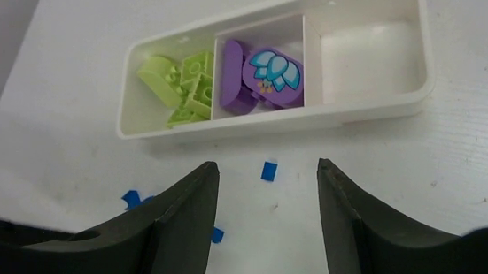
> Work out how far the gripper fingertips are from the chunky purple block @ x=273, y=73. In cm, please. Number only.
15
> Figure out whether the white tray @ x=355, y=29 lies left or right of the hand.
right
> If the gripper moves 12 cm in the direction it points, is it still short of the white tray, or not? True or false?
True.
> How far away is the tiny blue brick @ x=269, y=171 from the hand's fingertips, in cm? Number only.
15
